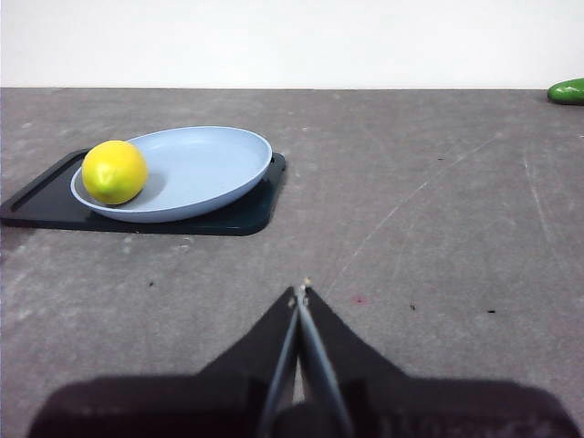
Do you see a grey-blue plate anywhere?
yes
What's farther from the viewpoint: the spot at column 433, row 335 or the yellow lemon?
yellow lemon
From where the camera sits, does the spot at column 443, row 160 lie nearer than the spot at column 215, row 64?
yes
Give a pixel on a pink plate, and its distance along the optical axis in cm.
not visible
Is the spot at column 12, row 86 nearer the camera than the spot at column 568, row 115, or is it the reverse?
spot at column 568, row 115
